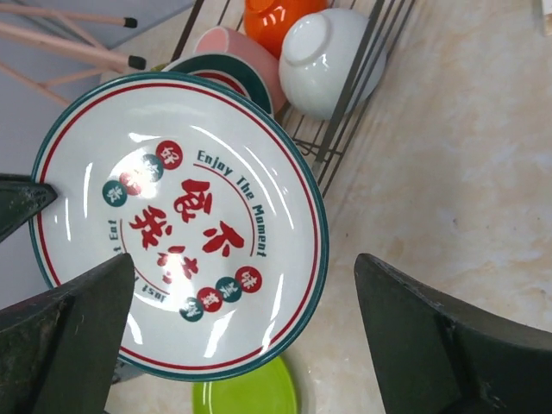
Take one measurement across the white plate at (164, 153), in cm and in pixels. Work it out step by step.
Real size ≈ 19.6 cm
Edges: (69, 108), (295, 337)
Size in the image = √((295 − 69)² + (337 − 108)²) = 322 px
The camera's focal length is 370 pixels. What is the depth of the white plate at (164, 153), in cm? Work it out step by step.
Distance from the camera = focal length × real size / size in the image = 370 × 19.6 / 322 = 22.5 cm
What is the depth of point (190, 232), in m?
0.246
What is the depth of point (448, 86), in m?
0.365
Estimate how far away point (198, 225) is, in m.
0.243
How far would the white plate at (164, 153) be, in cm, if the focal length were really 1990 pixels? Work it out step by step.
Distance from the camera = focal length × real size / size in the image = 1990 × 19.6 / 322 = 121.1 cm
